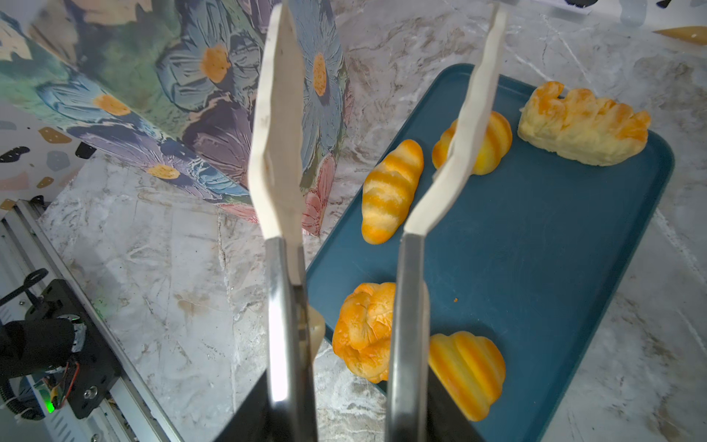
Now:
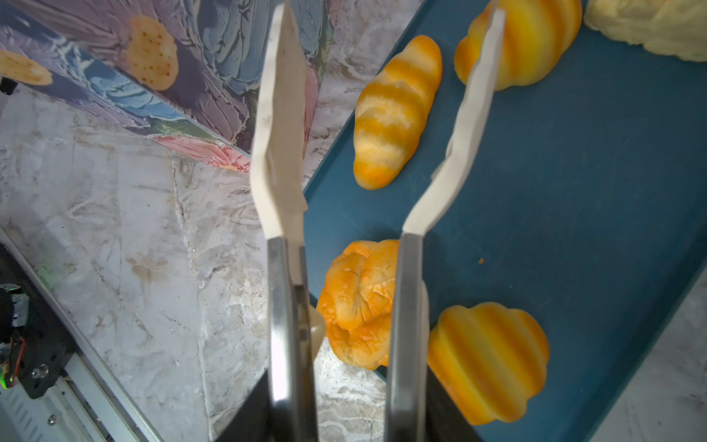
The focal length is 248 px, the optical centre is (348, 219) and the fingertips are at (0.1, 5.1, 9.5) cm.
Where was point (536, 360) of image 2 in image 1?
[493, 373]
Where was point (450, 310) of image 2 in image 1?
[434, 337]
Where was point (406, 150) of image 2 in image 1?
[399, 218]
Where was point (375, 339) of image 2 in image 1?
[378, 356]
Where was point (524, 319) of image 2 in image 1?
[487, 344]
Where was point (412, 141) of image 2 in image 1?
[403, 212]
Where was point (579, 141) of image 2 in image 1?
[520, 214]
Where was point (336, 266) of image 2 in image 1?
[349, 302]
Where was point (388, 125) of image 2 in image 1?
[386, 200]
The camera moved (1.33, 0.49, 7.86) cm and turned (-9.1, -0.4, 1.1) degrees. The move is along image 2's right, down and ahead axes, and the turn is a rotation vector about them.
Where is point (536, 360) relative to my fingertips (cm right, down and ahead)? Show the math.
In image 1: (493, 373)
Lens distortion: small
Corrected for the turn = (493, 373) rotated by (9.1, 0.4, -1.1) degrees = (486, 321)
Parallax in x = 486 - 536 = -50 px
Pixels from centre = 486 - 348 = 138 px
Depth = (focal length × move right - pixels from centre × move ahead) / parallax = (248 × 1.33 - 138 × 7.86) / (-50) = (329.84 - 1084.68) / (-50) = -754.84 / (-50) = 15.1 cm
Right of the camera ≈ 11.5 cm
Down from the camera ≈ 8.1 cm
From the fingertips = (right, down, depth) - fingertips = (11.5, 8.1, 15.1) - (0.1, 5.1, 9.5) = (11.4, 3.0, 5.6) cm
Between the fingers? no
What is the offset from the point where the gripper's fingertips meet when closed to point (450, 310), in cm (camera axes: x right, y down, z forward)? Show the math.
In image 1: (434, 337)
Lens distortion: small, but non-square pixels can throw off triangulation
Estimated depth ≈ 18.6 cm
Right of the camera ≈ 7.7 cm
Down from the camera ≈ 6.4 cm
From the fingertips = (right, down, depth) - fingertips = (7.7, 6.4, 18.6) - (0.1, 5.1, 9.5) = (7.6, 1.3, 9.1) cm
Between the fingers? no
